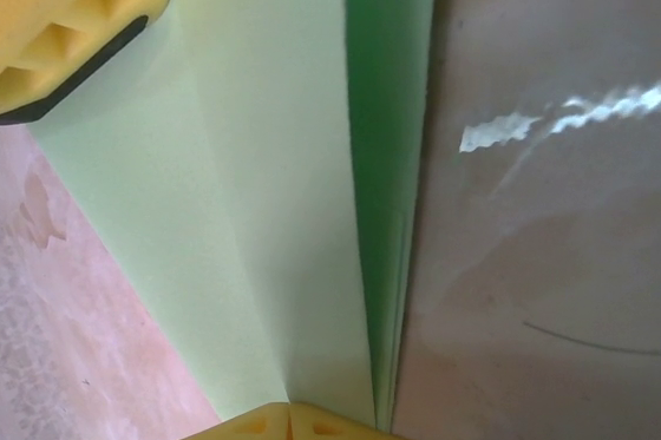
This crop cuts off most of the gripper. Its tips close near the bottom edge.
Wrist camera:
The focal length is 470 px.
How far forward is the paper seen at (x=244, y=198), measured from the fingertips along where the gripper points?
Roughly 0.9 cm.
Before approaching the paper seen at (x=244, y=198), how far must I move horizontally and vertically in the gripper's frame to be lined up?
0.9 cm to the left; 4.5 cm up.
